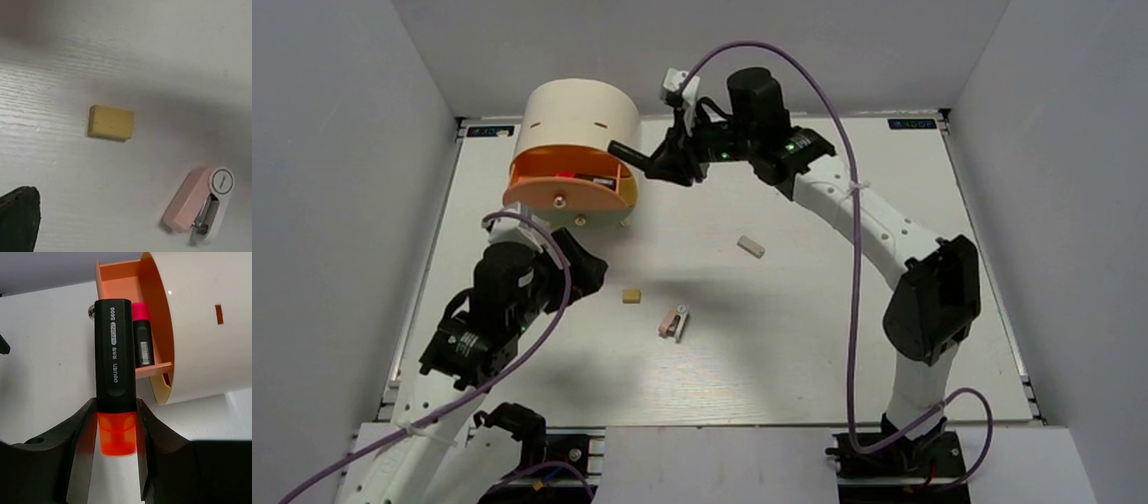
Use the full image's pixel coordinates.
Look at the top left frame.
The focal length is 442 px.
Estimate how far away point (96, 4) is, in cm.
35.1
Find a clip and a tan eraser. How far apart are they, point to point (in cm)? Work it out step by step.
Clip: pixel (200, 200), depth: about 36.0 cm
Tan eraser: pixel (111, 122), depth: about 33.9 cm
Gap across the image: about 9.4 cm
Depth gap = 36.0 - 33.9 = 2.1 cm
Straight-line distance = sqrt(gap across the image^2 + depth gap^2) = sqrt(9.4^2 + 2.1^2) = 9.6 cm
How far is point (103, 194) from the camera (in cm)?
34.4
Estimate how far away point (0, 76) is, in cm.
31.2
